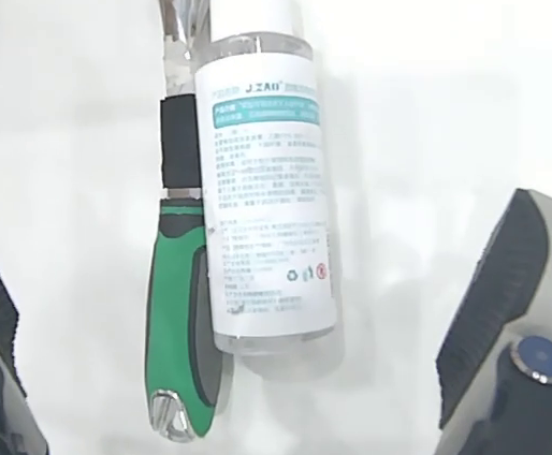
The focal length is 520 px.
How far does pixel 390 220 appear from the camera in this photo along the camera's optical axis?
177 millimetres

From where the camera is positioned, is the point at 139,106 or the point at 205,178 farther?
the point at 139,106

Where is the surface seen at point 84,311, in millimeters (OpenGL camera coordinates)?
(-83, -37, -229)

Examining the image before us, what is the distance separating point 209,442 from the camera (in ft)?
0.687

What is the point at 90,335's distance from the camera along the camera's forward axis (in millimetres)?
228

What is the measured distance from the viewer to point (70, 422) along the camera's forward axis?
23.5 cm

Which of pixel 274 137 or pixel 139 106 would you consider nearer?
pixel 274 137

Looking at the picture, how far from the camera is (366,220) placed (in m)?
0.180

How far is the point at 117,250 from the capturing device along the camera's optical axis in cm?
22.1

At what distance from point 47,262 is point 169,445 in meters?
0.094

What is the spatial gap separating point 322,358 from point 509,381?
0.385 feet

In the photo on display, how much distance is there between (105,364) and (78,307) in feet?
0.088

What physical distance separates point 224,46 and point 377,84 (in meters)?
0.055

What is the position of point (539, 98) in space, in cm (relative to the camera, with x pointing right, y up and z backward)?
(8.1, 3.9, -15.7)

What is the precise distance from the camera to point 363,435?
18.6cm

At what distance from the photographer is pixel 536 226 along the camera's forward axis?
0.307 ft

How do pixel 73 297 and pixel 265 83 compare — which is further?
pixel 73 297

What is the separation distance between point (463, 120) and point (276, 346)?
0.305ft

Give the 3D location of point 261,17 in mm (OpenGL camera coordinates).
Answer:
(-5, 64, -156)

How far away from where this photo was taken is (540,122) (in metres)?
0.158
